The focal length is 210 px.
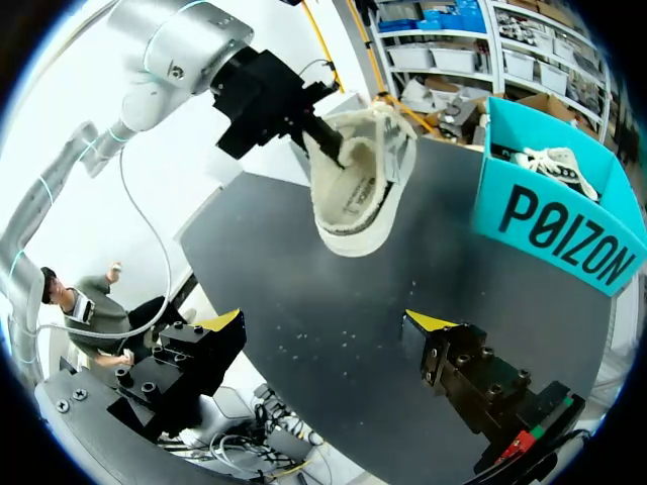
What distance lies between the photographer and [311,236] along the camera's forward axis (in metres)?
0.437

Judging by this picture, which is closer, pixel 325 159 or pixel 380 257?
pixel 325 159

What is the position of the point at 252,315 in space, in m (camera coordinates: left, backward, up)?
(0.136, -0.373, -0.146)

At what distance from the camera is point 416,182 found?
42.4 cm

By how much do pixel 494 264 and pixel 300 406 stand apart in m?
0.376

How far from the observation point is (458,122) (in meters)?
1.192

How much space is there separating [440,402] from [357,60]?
7.972ft

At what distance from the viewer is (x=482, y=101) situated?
3.627 feet

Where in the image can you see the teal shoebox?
(556, 228)

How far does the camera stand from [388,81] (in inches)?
71.52

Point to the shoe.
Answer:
(355, 198)

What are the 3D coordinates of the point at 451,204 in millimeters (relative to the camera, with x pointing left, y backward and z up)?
(-249, -360, 68)

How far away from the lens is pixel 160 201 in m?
1.189

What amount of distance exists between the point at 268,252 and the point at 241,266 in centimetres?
7.7

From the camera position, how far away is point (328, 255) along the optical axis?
1.299ft

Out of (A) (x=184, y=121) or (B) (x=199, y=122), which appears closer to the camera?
(A) (x=184, y=121)

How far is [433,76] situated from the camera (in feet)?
5.285

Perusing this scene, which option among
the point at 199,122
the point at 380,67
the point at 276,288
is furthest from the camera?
the point at 380,67

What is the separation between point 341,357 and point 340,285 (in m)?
0.120
